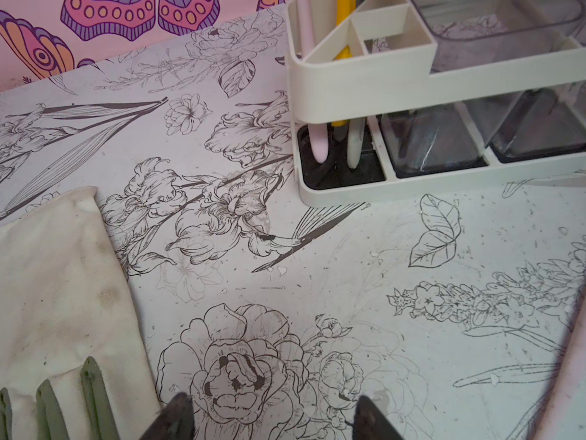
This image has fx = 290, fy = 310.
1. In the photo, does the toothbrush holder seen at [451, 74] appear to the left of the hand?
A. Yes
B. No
B.
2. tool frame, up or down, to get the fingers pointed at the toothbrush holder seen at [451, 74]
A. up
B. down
A.
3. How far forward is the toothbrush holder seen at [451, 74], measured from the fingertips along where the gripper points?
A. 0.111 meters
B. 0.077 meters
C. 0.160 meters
A.
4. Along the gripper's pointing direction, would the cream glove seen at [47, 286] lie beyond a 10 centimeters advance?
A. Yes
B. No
A.
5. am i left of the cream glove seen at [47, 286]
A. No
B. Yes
A.
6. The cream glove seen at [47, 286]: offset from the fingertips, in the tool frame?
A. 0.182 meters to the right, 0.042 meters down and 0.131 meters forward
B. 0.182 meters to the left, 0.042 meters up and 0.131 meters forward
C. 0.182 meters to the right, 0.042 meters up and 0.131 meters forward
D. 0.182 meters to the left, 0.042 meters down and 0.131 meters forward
D.
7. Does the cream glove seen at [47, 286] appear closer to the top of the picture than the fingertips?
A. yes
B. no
A.
